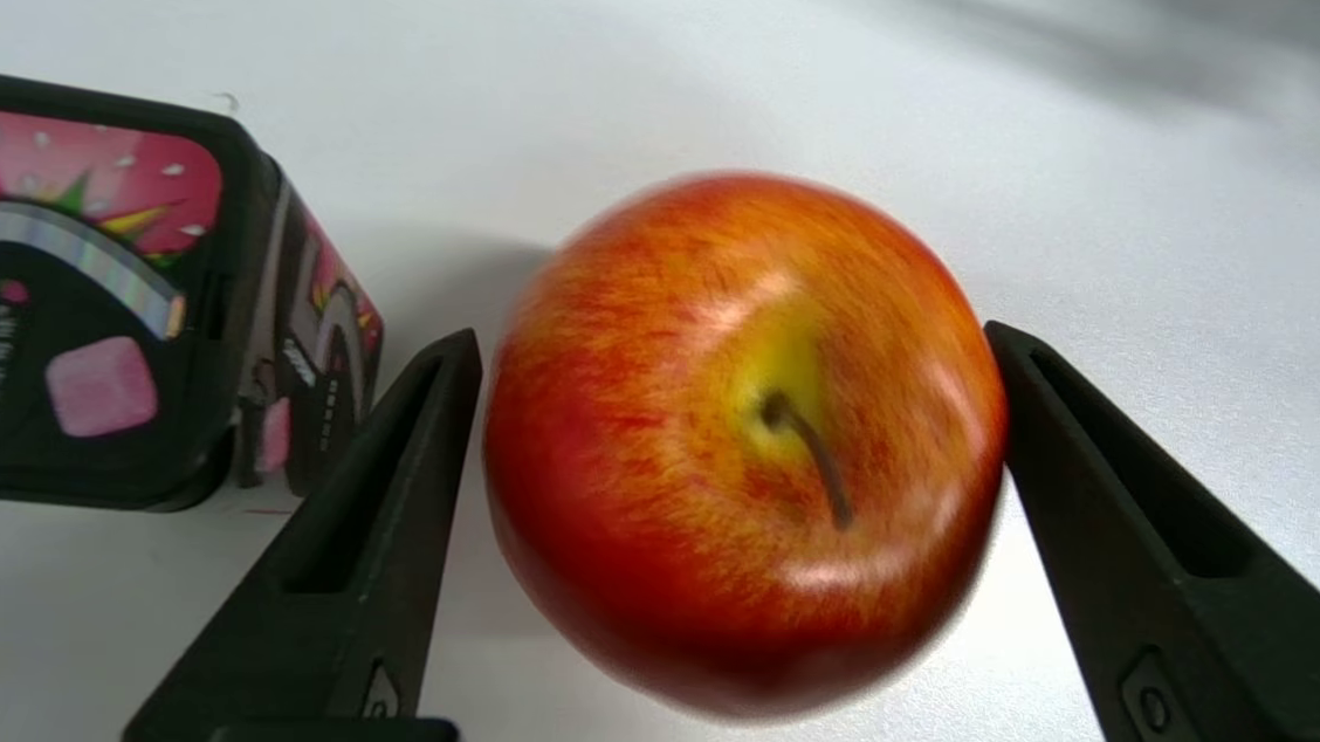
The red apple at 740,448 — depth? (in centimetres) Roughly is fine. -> ~9 cm
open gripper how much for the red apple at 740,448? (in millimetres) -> ~65 mm
